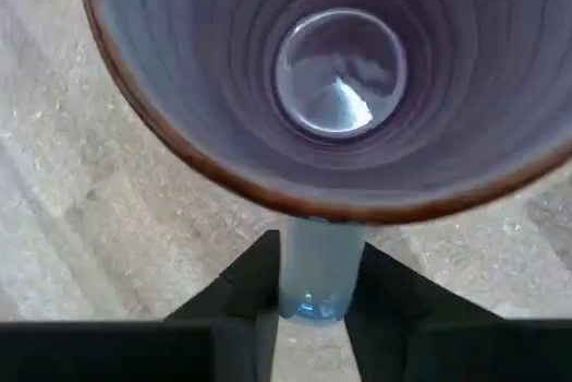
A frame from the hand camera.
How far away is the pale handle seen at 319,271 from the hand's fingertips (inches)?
around 1.2 in
